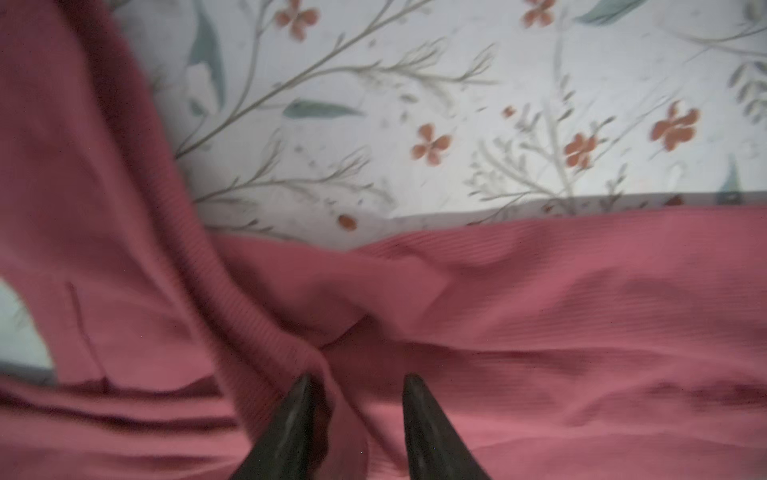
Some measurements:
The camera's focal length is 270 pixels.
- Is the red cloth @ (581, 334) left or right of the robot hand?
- right
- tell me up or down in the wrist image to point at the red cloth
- up
